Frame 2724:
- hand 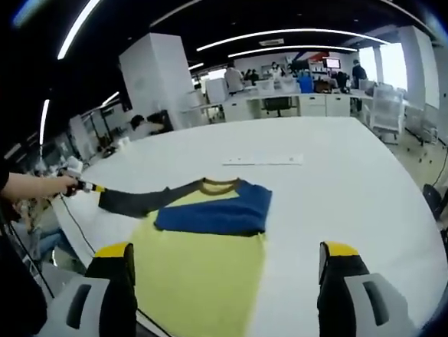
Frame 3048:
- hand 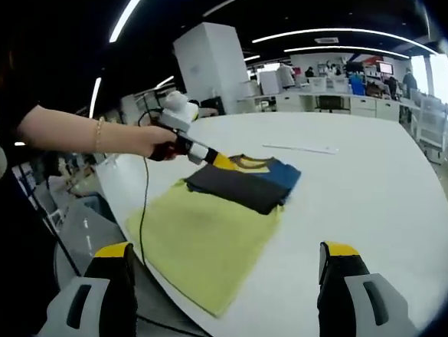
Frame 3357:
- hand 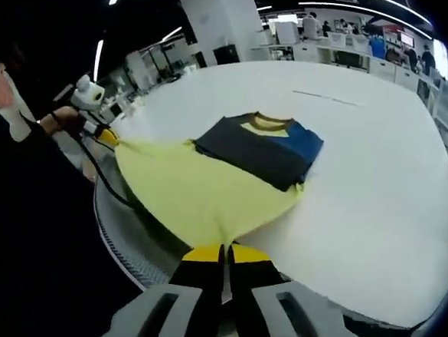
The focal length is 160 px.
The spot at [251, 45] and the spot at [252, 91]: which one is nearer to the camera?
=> The spot at [252, 91]
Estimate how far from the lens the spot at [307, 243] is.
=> Roughly 20.8 cm
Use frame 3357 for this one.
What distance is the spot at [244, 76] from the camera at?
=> Roughly 86.9 cm
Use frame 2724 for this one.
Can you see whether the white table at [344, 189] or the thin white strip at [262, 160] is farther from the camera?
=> The thin white strip
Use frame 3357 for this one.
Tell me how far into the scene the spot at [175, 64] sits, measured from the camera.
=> Roughly 489.6 cm
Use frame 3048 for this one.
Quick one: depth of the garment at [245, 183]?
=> Roughly 43.0 cm
